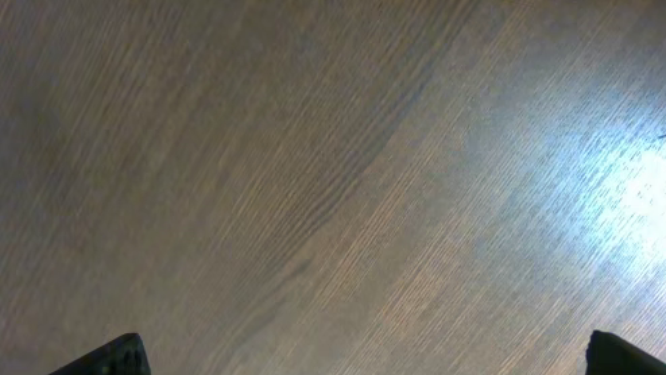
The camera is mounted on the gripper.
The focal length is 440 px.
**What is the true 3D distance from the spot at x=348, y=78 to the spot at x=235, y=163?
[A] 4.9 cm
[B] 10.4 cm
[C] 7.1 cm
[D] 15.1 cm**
B

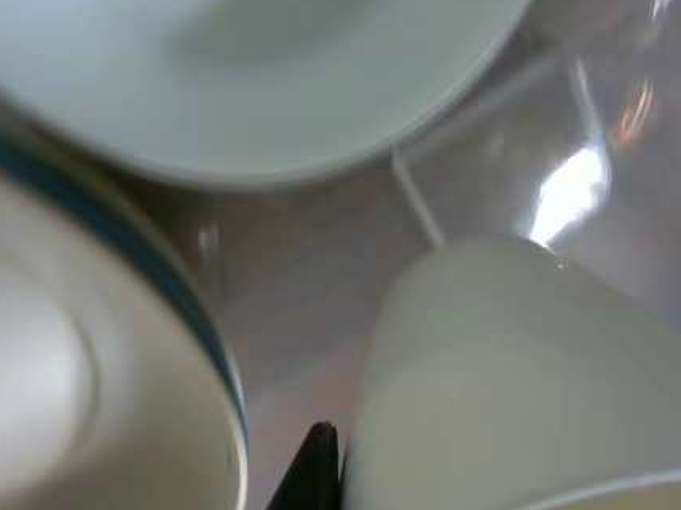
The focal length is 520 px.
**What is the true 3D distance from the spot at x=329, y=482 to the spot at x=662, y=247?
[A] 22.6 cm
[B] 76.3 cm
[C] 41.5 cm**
A

